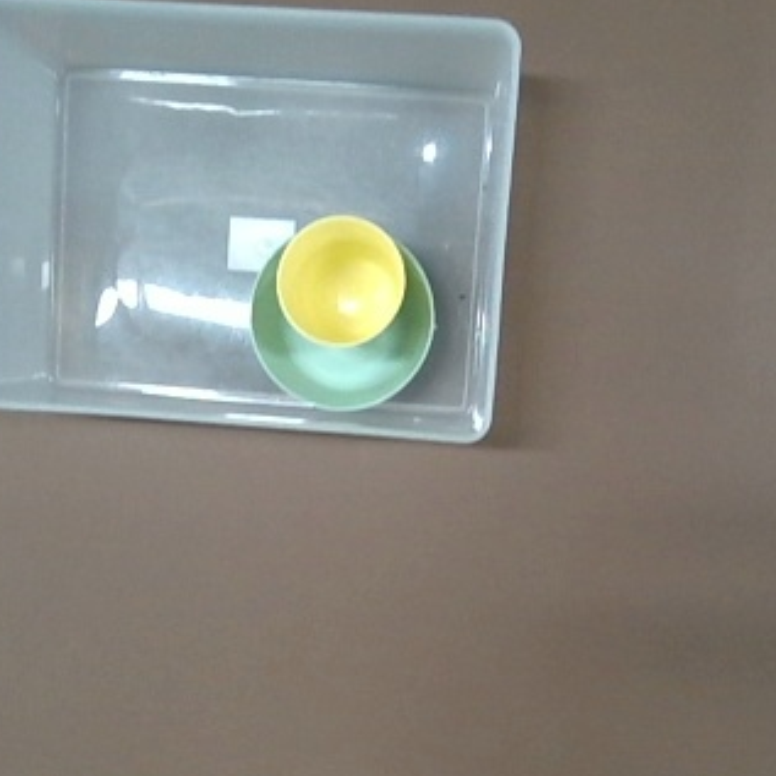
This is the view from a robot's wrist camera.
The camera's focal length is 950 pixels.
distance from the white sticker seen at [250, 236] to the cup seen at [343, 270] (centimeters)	9.7
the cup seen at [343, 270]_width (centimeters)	7.8
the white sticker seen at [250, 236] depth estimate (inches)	25.6
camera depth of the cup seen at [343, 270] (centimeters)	59.2
